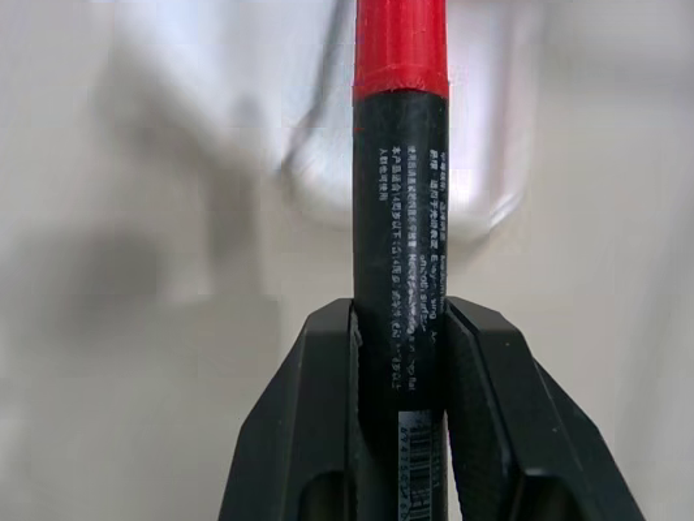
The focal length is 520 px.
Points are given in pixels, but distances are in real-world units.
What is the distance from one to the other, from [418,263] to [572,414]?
34mm

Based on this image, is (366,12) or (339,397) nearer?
(339,397)

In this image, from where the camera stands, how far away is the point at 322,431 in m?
0.061

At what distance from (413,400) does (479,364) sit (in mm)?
17

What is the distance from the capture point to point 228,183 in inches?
8.10

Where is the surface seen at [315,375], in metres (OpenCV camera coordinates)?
(-0.004, 0.015, 0.068)

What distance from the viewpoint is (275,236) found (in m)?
0.197

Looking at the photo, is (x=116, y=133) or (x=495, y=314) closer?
(x=495, y=314)

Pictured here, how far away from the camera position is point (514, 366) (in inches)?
2.74

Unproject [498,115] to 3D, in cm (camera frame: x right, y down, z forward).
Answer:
(6.0, -5.8, 20.5)

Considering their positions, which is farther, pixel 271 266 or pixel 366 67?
pixel 271 266

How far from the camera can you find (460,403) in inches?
3.08

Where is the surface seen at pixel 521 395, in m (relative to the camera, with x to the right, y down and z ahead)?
(0.022, 0.017, 0.065)

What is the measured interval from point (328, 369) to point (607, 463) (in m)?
0.036

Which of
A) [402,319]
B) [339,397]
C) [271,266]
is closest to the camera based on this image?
[339,397]

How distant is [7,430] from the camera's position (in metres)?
0.179

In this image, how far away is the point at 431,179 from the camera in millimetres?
89

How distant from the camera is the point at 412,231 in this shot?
0.087 m

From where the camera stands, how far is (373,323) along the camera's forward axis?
87 millimetres

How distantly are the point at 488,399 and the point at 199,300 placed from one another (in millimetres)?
144

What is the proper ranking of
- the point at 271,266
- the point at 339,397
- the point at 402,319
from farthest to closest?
1. the point at 271,266
2. the point at 402,319
3. the point at 339,397

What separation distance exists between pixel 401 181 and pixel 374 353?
0.096 feet

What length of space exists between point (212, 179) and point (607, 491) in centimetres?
18.1
